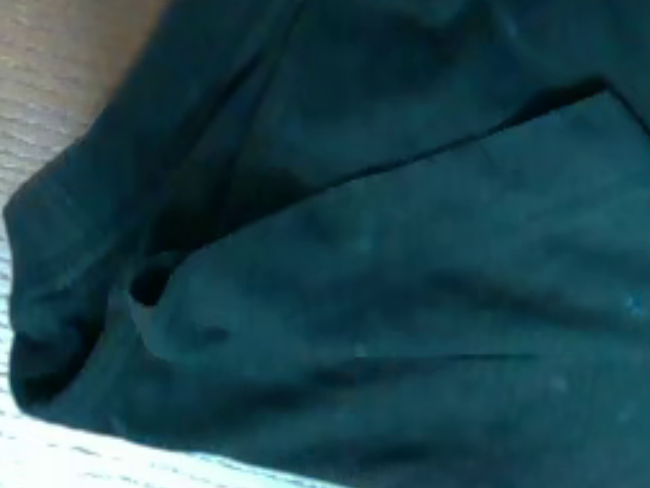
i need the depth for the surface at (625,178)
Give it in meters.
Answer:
0.212
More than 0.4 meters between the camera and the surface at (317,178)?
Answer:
no
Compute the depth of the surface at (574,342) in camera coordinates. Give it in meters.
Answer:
0.217
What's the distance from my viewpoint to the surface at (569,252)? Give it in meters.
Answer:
0.212
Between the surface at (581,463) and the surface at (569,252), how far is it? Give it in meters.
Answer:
0.059
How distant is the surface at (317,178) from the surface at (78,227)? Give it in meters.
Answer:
0.057
